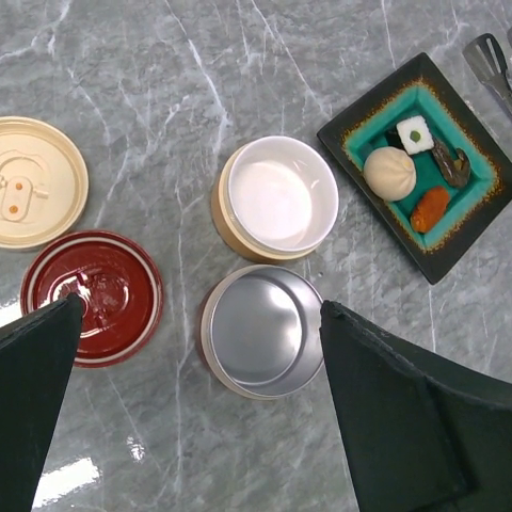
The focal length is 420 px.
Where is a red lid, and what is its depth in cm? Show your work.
Location: (93, 294)
Opposite edges: (46, 248), (145, 341)
Size in the image = √((145 - 46)² + (341 - 248)²) = 136 px
Actual size ≈ 11.7 cm
Depth = focal length × actual size / size in the image = 420 × 11.7 / 136 = 36.1 cm
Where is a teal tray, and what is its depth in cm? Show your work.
Location: (338, 130)
Opposite edges: (368, 92), (479, 235)
Size in the image = √((479 - 368)² + (235 - 92)²) = 181 px
Actual size ≈ 20.7 cm
Depth = focal length × actual size / size in the image = 420 × 20.7 / 181 = 48.0 cm
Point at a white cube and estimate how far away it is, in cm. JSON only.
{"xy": [417, 136], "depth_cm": 46.3}
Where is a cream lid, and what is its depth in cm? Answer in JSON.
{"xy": [12, 181], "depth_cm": 36.2}
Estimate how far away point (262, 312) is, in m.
0.399
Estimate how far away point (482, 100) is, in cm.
54.7
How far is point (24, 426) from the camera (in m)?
0.106
